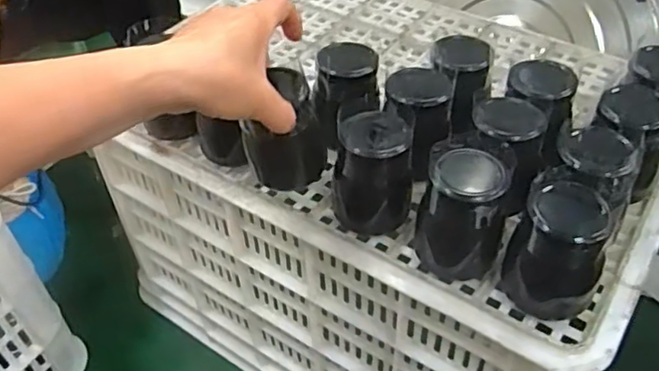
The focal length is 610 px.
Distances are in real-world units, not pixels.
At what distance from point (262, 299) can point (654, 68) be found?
0.453 m

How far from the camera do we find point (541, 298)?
1.535 feet

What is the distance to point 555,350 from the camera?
1.451 ft

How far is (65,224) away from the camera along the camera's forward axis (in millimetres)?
1003

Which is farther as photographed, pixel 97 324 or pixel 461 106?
pixel 97 324

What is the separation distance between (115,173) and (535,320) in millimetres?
487

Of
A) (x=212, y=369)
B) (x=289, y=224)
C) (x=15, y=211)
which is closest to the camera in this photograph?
(x=289, y=224)

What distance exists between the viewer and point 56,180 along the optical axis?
3.693 ft

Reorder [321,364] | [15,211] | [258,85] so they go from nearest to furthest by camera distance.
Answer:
[258,85] < [321,364] < [15,211]

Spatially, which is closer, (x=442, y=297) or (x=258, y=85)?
(x=258, y=85)

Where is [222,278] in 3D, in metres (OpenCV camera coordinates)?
(-0.125, 0.108, 0.710)

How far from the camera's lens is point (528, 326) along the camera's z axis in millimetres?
455

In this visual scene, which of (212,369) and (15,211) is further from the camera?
(15,211)

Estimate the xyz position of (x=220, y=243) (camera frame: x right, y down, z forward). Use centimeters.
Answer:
(-11.6, 6.1, 64.5)

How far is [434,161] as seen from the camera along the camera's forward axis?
44.4 centimetres

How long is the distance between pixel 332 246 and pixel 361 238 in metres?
0.027

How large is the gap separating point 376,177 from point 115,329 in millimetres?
562

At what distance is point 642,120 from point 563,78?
76 millimetres

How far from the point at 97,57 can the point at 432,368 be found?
37.8 cm

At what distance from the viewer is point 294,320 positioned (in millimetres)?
661

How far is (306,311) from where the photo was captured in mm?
627

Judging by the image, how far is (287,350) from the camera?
72.8cm

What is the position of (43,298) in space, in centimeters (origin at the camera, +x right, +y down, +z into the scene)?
(-34.5, 13.6, 73.3)
